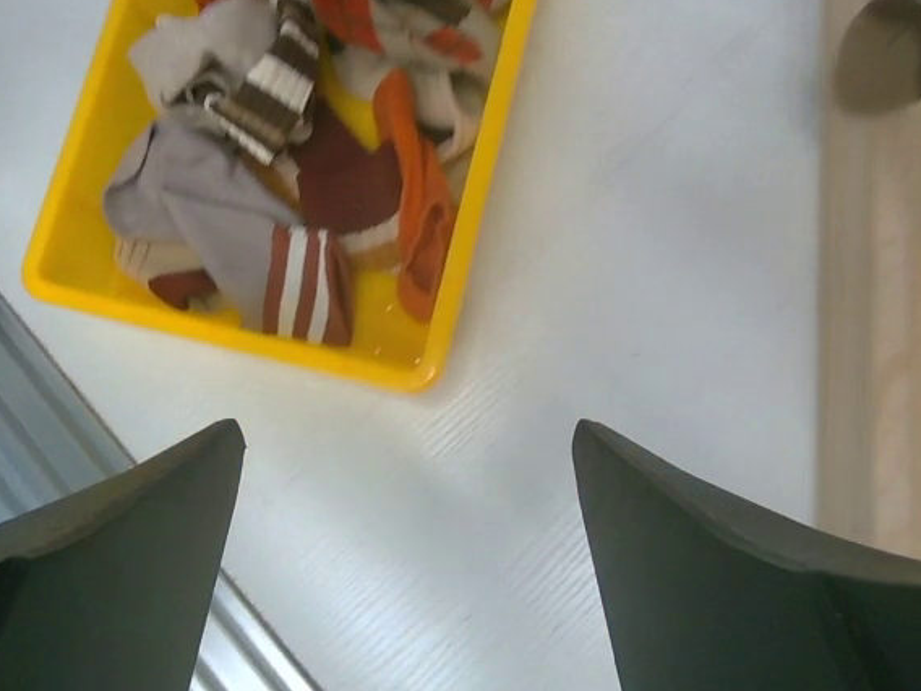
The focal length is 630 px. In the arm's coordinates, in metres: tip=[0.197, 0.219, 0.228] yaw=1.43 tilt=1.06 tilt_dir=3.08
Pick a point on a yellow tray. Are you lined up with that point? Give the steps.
Yellow tray: pixel (67, 271)
Going straight down, the gripper lands at: (463, 457)
Error right in the image ≈ -0.225 m
Error up in the image ≈ 0.107 m
Image right, in the arm's axes = (cos(yaw), sin(yaw)) = (cos(1.43), sin(1.43)) = (0.140, 0.990)
Image up, in the arm's axes = (-sin(yaw), cos(yaw)) = (-0.990, 0.140)
Move = error right · image right + error up · image up = -0.225 · (0.140, 0.990) + 0.107 · (-0.990, 0.140) = (-0.137, -0.208) m
New position = tip + move = (0.197, 0.219) + (-0.137, -0.208) = (0.060, 0.011) m
Distance to move = √((-0.137)² + (-0.208)²) = 0.249 m
Lined up (within 0.02 m)? 0.249 ≥ 0.02, so no
